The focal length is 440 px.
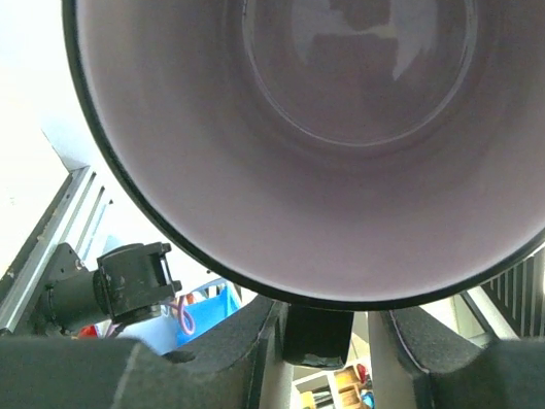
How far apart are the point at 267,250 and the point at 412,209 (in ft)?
0.117

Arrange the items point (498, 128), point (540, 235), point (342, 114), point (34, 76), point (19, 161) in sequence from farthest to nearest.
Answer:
point (34, 76), point (19, 161), point (342, 114), point (498, 128), point (540, 235)

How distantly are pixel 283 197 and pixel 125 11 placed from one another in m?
0.050

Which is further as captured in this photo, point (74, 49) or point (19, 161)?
point (19, 161)

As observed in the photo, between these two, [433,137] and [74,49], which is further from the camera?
[433,137]

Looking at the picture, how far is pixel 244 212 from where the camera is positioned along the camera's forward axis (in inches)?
3.92

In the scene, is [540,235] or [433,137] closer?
[540,235]

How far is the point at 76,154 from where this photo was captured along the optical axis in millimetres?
794

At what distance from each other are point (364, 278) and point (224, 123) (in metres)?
0.052

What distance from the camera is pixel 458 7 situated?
0.106m

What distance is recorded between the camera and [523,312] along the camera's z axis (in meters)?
3.796

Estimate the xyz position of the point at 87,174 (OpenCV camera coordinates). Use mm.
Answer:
(-303, -49, 789)

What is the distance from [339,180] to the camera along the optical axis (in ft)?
0.381

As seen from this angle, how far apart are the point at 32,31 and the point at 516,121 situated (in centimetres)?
74.5

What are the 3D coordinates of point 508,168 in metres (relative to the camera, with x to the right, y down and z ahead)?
(0.051, -0.008, 0.089)

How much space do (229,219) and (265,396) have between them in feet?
0.119

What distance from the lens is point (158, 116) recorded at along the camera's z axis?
9.4 centimetres

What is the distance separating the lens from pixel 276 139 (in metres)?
0.121

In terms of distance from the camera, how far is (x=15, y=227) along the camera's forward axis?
564mm

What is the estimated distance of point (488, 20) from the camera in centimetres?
10.1

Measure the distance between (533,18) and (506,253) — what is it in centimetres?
5.1

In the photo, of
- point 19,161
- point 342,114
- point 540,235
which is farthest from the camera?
point 19,161

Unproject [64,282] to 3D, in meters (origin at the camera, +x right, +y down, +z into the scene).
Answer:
(-0.240, 0.092, 0.558)
